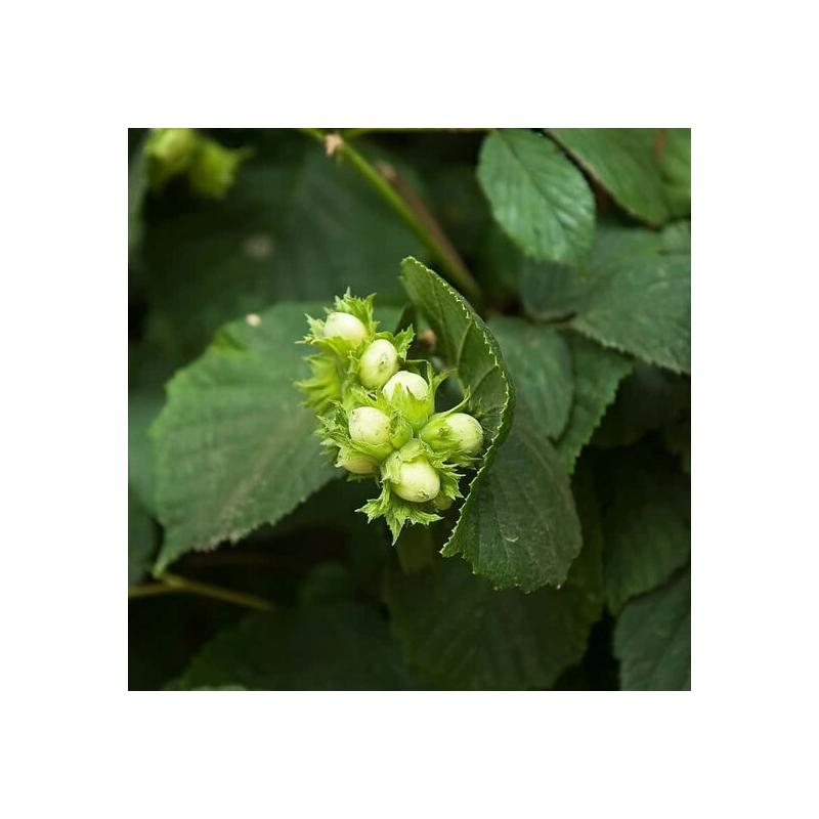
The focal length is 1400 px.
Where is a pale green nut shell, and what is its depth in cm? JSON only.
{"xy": [410, 397], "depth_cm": 40.5}
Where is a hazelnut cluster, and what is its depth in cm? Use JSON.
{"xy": [386, 416], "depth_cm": 40.1}
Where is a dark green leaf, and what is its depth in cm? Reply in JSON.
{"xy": [519, 471], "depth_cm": 43.9}
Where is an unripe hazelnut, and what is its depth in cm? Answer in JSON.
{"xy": [454, 433], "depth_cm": 40.7}
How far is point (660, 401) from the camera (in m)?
0.521
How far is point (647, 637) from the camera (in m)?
0.532
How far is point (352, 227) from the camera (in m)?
0.691
